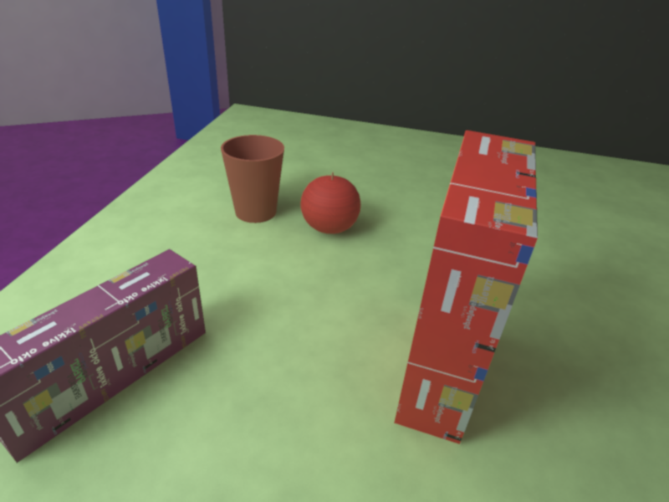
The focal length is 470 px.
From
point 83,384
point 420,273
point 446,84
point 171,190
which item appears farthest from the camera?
point 446,84

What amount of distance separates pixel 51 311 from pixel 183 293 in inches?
4.05

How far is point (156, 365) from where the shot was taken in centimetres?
43.7

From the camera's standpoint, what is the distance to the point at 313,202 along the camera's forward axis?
1.939 ft

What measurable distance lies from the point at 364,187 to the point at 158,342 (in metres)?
0.419

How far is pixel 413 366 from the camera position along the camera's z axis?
35.9 centimetres

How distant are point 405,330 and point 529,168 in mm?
220

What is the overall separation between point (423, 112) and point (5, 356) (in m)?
0.803

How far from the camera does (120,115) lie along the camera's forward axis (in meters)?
2.611

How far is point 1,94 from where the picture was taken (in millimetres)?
2343

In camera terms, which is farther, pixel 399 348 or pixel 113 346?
pixel 399 348

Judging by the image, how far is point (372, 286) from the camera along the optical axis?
551 millimetres

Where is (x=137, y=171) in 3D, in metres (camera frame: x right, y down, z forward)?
(-0.879, -0.353, 2.110)

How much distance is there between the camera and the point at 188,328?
45.2 cm

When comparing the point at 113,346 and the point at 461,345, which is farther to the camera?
the point at 113,346

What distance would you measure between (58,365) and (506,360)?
0.396 metres

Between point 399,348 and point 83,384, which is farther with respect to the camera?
point 399,348

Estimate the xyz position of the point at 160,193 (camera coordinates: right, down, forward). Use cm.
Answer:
(-25.4, -8.4, 69.2)

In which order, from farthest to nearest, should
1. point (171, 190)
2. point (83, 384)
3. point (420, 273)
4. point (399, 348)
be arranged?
point (171, 190) > point (420, 273) > point (399, 348) > point (83, 384)

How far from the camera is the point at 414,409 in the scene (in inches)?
15.22

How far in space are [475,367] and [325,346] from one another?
0.172 meters

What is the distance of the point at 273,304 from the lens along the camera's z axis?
1.695 ft

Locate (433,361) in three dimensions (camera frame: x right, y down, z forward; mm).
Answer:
(73, 82, 350)
